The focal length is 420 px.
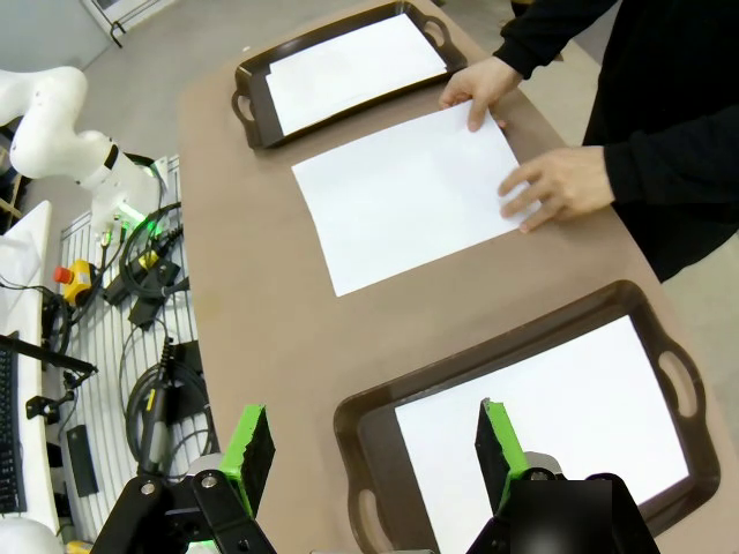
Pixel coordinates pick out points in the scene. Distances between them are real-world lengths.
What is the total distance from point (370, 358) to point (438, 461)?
0.133m

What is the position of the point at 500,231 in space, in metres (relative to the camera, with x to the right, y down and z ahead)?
(0.157, -0.066, 0.449)

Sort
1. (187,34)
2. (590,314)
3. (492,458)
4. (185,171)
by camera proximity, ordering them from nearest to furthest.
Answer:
(492,458) < (590,314) < (185,171) < (187,34)

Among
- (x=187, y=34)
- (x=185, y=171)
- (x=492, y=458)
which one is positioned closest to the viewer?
(x=492, y=458)

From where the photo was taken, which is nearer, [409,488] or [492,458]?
[492,458]

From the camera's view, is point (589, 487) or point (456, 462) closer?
point (589, 487)

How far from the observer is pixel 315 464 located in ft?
1.402

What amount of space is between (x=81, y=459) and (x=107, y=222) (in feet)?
1.647

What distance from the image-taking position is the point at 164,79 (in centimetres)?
212.2

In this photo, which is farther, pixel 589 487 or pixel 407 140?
pixel 407 140

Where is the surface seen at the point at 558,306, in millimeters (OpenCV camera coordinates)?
(209, 17, 412)

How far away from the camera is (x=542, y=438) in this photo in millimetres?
387

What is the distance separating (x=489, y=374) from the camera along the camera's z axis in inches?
16.52

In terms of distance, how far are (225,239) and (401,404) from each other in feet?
1.072

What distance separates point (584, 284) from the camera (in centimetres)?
41.1

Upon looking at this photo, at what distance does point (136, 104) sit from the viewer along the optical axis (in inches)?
84.18

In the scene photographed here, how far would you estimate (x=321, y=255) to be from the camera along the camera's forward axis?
51.0cm

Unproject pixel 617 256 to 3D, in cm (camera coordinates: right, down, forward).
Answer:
(28.4, -3.7, 40.5)

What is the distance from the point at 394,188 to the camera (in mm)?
511

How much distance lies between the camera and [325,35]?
0.659 meters

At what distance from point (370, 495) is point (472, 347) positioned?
19.1 cm

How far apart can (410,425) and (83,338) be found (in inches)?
28.10

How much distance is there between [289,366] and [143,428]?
284mm
